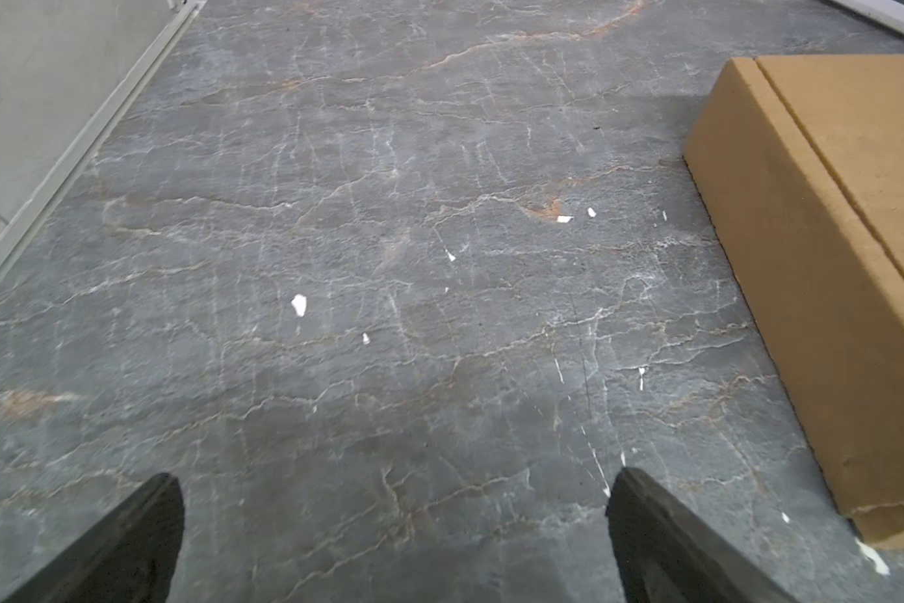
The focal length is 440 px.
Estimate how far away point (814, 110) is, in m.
0.170
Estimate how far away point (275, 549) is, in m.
0.142
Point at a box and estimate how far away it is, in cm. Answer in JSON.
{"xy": [853, 159], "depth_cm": 15.5}
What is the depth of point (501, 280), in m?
0.194
